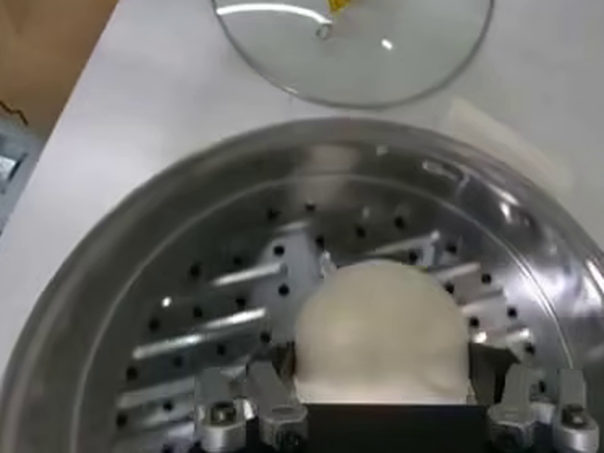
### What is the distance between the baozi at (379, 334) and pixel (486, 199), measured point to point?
107 mm

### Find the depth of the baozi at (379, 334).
225 mm

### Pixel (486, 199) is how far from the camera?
282 mm

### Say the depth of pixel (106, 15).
1330 mm

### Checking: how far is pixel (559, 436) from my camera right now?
143 mm

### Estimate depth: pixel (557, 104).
501 mm

